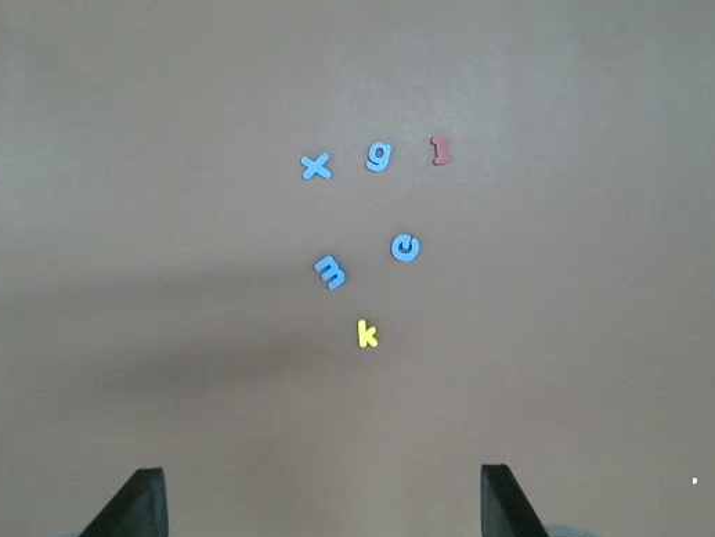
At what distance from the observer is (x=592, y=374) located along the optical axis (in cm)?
66.4

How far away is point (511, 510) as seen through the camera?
121 millimetres

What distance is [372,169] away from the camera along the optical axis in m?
0.62

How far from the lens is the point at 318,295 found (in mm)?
647

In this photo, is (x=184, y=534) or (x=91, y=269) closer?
(x=91, y=269)

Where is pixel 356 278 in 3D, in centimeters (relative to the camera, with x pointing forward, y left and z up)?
(64.4, 0.2, -1.3)

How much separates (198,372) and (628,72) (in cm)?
61.9

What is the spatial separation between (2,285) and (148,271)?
179mm

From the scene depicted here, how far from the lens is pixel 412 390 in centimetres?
66.5

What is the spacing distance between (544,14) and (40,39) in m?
0.56

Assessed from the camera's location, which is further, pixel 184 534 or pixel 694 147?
pixel 184 534

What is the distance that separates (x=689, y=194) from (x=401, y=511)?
20.82 inches

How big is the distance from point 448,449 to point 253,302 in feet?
1.01

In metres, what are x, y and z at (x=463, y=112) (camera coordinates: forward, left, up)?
(0.617, -0.122, 0.178)

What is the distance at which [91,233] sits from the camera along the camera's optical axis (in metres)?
0.63

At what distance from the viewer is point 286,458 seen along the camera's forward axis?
2.217 ft

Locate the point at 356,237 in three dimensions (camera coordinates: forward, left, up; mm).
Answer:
(638, 2, 37)

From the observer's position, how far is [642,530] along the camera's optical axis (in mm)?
697

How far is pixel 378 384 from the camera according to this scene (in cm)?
66.3

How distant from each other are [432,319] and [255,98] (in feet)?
1.08

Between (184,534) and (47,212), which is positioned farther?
(184,534)
